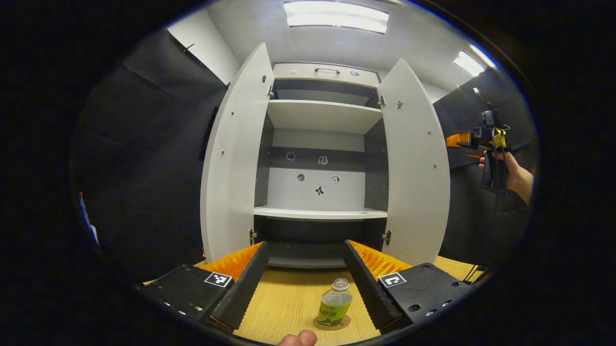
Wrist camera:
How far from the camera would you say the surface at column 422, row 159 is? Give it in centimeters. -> The surface at column 422, row 159 has a depth from the camera of 31.8 cm.
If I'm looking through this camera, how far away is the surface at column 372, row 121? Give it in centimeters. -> From where the picture was taken, the surface at column 372, row 121 is about 60.6 cm away.
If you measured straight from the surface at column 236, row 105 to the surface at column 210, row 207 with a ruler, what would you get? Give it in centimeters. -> The real-world distance between the surface at column 236, row 105 and the surface at column 210, row 207 is approximately 22.2 cm.
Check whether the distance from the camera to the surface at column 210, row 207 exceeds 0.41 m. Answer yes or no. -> no
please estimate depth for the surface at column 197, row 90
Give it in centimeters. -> From the lens, the surface at column 197, row 90 is about 68.4 cm away.
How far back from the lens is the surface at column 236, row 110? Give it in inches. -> The surface at column 236, row 110 is at a depth of 10.2 in.
